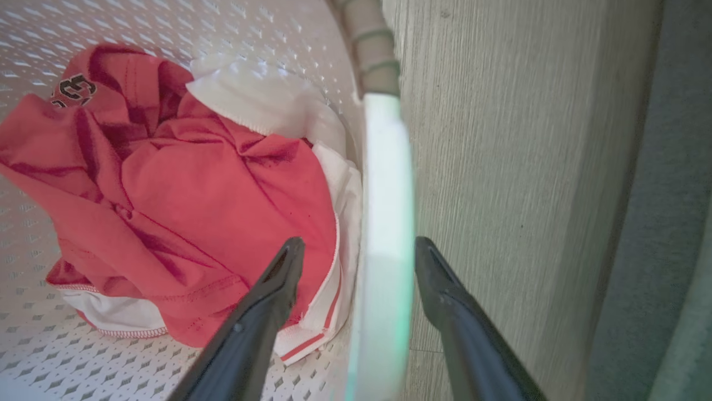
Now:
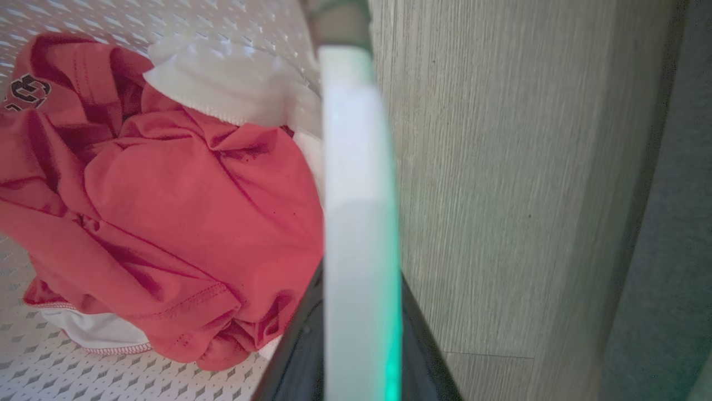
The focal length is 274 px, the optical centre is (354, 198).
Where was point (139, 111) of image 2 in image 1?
[174, 116]
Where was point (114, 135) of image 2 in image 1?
[149, 134]
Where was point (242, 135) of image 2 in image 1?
[268, 144]
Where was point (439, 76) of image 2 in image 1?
[443, 98]
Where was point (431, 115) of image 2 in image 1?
[435, 132]
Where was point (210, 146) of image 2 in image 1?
[239, 151]
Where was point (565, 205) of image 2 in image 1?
[554, 217]
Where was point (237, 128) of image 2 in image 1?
[263, 137]
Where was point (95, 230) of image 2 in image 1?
[129, 218]
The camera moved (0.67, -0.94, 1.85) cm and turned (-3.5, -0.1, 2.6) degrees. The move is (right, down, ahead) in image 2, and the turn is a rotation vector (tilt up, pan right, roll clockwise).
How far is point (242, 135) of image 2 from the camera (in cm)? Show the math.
Same point in image 1: (268, 144)
Lens distortion: small
Corrected for the turn = (268, 144) rotated by (3.5, 0.1, -2.6) degrees = (265, 130)
Parallax in x = 265 - 242 = 23 px
Pixels from centre = 265 - 354 = -89 px
Depth = (focal length * move right - pixels from centre * move ahead) / parallax = (274 * 0.67 - (-89) * 1.85) / 23 = (183.58 - (-164.65)) / 23 = 348.23 / 23 = 15.1 cm
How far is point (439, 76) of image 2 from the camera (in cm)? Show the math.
Same point in image 1: (443, 98)
Lens distortion: small
Corrected for the turn = (443, 98) rotated by (3.5, 0.1, -2.6) degrees = (441, 74)
Parallax in x = 441 - 439 = 2 px, too small to triangulate
Estimated depth ≈ 18.9 cm
